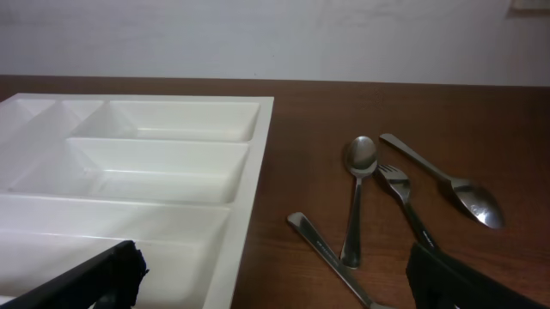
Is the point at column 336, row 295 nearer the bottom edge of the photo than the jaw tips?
yes
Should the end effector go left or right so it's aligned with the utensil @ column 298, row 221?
right
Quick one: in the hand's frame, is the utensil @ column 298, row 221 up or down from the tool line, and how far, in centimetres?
down 13.0 cm
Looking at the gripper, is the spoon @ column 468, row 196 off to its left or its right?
right
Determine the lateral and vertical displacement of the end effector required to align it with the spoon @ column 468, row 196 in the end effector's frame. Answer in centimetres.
right 22.8 cm; down 10.9 cm
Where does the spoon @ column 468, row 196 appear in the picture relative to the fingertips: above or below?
above
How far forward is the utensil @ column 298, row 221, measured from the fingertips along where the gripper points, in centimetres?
18.3 cm
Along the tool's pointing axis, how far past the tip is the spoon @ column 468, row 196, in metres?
0.203 m
